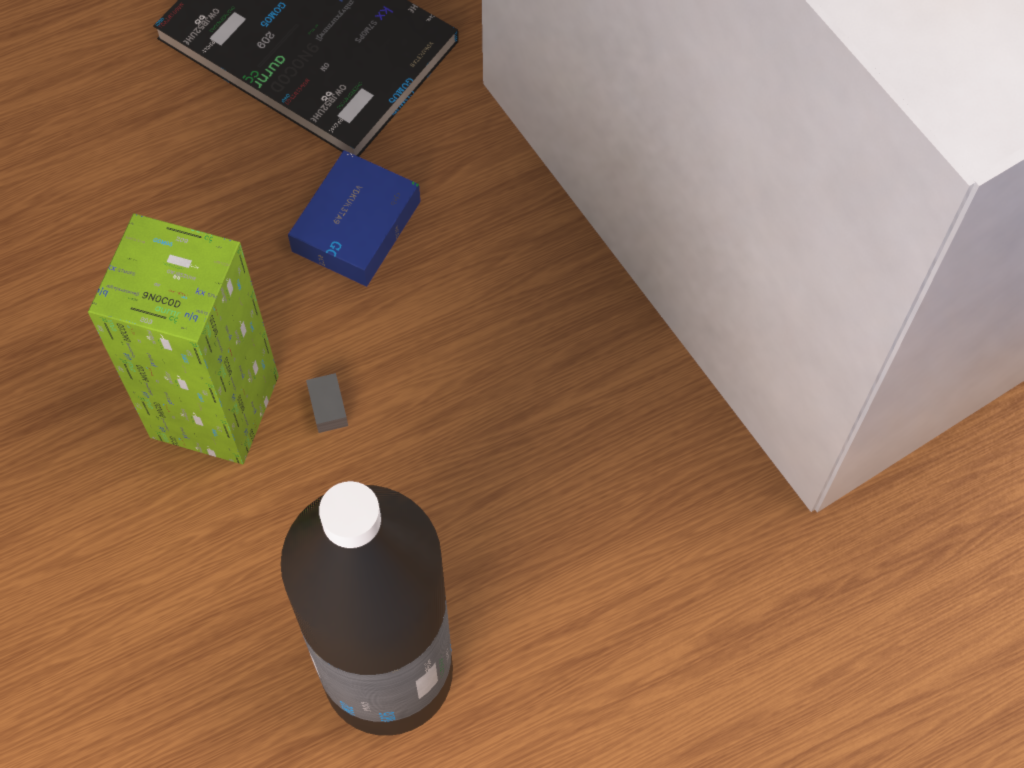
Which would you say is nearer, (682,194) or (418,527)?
(418,527)

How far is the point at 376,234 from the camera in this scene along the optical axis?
4.026ft

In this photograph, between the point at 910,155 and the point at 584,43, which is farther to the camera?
the point at 584,43

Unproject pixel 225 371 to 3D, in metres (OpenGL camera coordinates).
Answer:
(-0.186, 0.008, -1.073)

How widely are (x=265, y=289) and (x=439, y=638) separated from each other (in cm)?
36.8

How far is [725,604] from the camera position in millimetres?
1137

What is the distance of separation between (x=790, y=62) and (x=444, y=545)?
1.473ft

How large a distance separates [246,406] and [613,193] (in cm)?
30.1

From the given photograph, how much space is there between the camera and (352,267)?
1.221 metres

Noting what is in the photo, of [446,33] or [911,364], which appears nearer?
[911,364]

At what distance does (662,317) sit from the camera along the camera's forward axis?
1.229m

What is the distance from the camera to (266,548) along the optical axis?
3.781 ft

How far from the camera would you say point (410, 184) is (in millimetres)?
1245

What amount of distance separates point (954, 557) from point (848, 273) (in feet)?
1.033

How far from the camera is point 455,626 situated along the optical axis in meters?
1.130

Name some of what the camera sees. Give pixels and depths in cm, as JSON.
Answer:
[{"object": "block", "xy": [327, 403], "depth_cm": 118.1}]

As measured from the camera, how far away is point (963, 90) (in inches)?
31.22

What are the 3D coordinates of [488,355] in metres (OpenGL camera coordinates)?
(-0.017, 0.021, -1.216)
